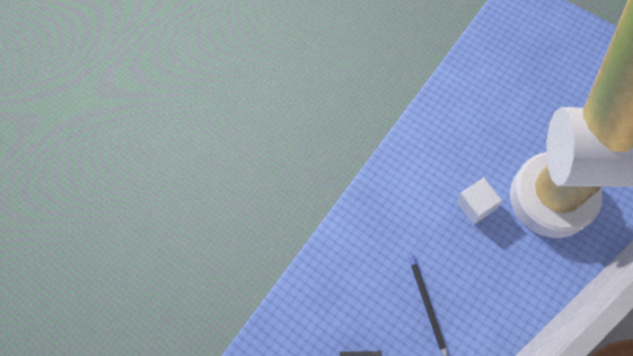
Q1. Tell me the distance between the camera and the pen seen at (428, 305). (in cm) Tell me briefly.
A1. Around 62.0 centimeters.

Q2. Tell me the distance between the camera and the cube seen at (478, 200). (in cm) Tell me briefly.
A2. Around 63.1 centimeters.

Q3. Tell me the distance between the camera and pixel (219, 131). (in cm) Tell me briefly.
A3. Around 156.1 centimeters.

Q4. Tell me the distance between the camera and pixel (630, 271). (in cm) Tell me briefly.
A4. Around 49.8 centimeters.

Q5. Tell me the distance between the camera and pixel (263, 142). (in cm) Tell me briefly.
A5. Around 154.0 centimeters.

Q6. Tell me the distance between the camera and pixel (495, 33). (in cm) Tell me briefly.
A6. Around 74.8 centimeters.

